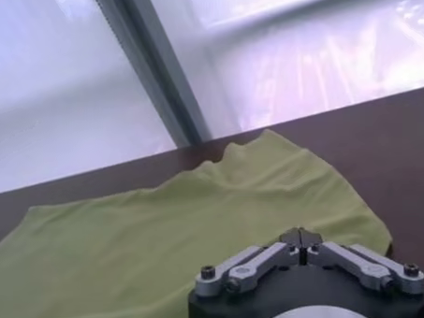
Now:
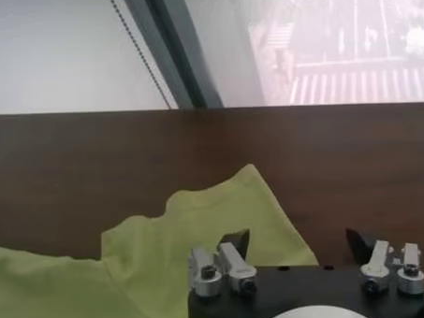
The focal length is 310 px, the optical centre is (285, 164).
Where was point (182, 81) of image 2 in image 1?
[182, 125]
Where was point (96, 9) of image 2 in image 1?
[118, 83]
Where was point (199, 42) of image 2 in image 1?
[192, 94]
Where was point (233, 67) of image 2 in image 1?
[218, 108]
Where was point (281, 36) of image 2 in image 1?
[248, 79]
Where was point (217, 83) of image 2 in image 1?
[208, 123]
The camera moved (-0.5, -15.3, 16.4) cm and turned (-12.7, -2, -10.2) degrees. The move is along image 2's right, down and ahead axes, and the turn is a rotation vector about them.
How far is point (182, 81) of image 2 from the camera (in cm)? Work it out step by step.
In image 1: (182, 125)
Lens distortion: small
With the camera's turn undone = (182, 125) rotated by (12.7, 2, 10.2) degrees = (203, 35)
Parallax in y = 35 - 81 = -46 px
Pixels from centre = 35 - 164 = -129 px
Depth = (focal length * move down - pixels from centre * move ahead) / parallax = (310 * (-15.3) - (-129) * 16.4) / (-46) = (-4743 - (-2115.6)) / (-46) = -2627.4 / (-46) = 57.1 cm
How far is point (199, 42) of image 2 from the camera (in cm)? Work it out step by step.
In image 1: (192, 94)
Lens distortion: small
With the camera's turn undone = (192, 94) rotated by (12.7, 2, 10.2) degrees = (218, 2)
Parallax in y = 2 - 42 = -40 px
Pixels from centre = 2 - 164 = -162 px
Depth = (focal length * move down - pixels from centre * move ahead) / parallax = (310 * (-15.3) - (-162) * 16.4) / (-40) = (-4743 - (-2656.8)) / (-40) = -2086.2 / (-40) = 52.2 cm
